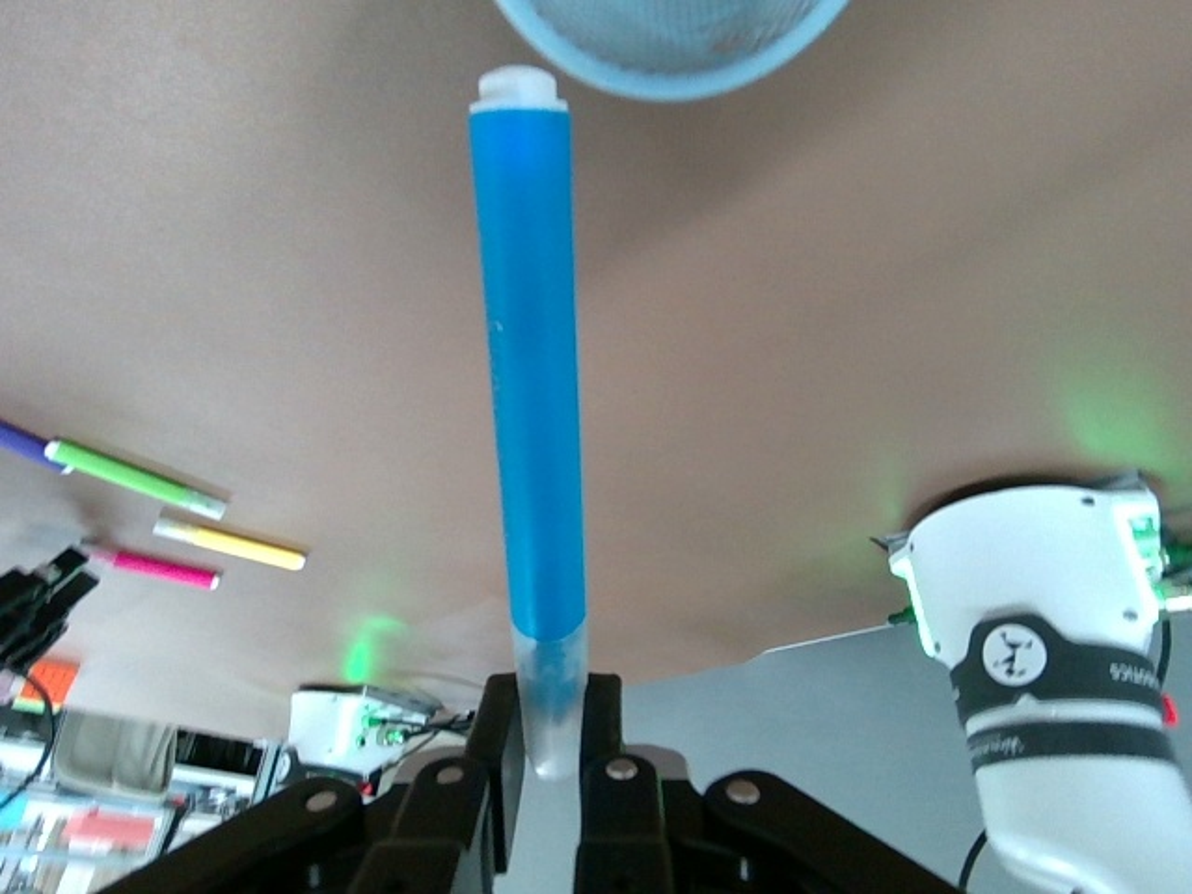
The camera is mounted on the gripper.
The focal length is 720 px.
- To give the pink marker at pixel (x=125, y=559) more sideways clearance from the blue marker at pixel (x=518, y=116), which way should the pink marker at pixel (x=125, y=559) be slid in the image, right or left?
- Left
- Would the test x > width / 2 evaluate to true for the pink marker at pixel (x=125, y=559)?
- No
- If the picture were flipped upside down, would the blue marker at pixel (x=518, y=116) be below the pink marker at pixel (x=125, y=559)?
- Yes
